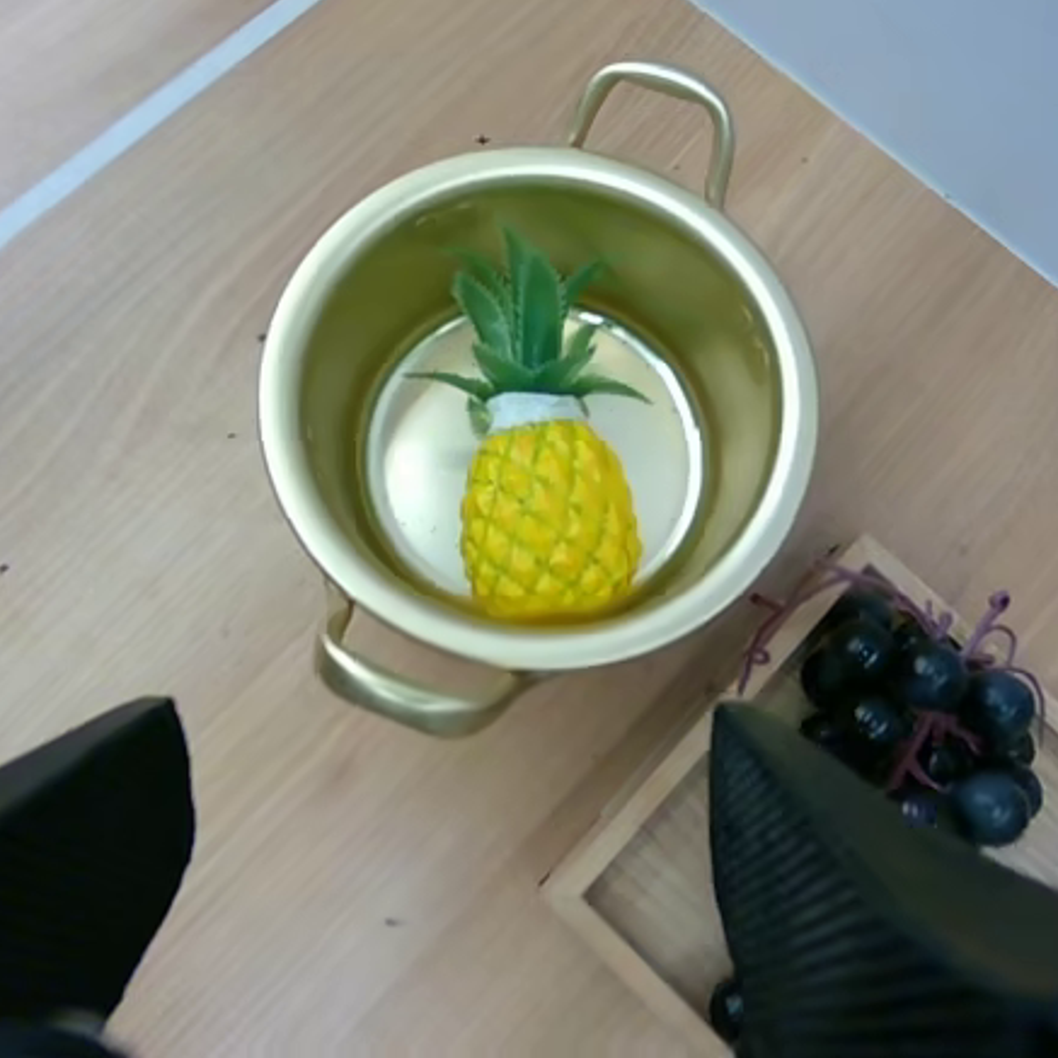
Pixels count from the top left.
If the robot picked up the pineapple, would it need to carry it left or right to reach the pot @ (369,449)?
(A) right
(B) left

(B)

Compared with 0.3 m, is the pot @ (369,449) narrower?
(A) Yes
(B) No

(A)

